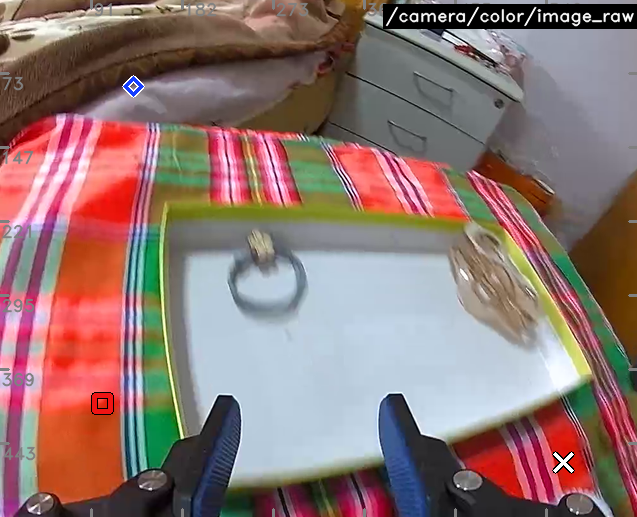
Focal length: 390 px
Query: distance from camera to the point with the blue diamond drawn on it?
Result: 40.2 cm.
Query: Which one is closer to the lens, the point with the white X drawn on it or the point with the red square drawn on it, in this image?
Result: The point with the red square drawn on it.
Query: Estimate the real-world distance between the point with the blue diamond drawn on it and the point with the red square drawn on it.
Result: 39.5 cm.
